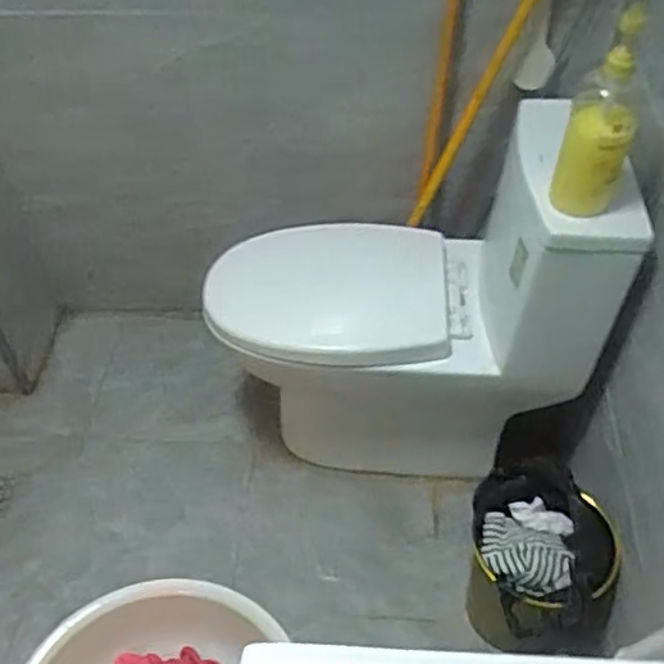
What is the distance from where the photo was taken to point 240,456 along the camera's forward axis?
1.568 m

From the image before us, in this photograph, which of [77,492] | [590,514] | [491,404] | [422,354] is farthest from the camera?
[77,492]

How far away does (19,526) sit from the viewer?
1.494m

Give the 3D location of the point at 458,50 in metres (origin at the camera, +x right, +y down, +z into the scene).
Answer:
(0.221, -0.485, 1.381)

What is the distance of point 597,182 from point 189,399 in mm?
969

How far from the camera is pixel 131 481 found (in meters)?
1.557

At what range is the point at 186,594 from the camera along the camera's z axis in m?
1.240

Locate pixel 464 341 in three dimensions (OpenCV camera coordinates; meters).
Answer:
(0.231, 0.019, 1.311)

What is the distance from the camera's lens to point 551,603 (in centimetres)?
110.2

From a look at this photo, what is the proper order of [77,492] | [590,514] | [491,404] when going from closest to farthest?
[590,514]
[491,404]
[77,492]

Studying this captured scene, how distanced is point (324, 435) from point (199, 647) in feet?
1.579

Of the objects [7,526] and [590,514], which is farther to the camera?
[7,526]

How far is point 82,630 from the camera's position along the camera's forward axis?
3.990 feet

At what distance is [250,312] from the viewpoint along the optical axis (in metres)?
1.530

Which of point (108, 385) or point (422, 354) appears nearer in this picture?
point (422, 354)

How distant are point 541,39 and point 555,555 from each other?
0.865 m

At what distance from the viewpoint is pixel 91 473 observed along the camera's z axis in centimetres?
157.6

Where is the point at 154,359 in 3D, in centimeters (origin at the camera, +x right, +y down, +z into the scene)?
(-40.0, 6.5, 169.0)

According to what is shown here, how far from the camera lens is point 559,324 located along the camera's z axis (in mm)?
1207

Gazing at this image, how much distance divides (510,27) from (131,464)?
1.100 m

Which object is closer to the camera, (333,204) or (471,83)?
(471,83)

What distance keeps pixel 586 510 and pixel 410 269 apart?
55.8 cm

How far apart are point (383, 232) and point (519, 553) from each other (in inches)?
25.23
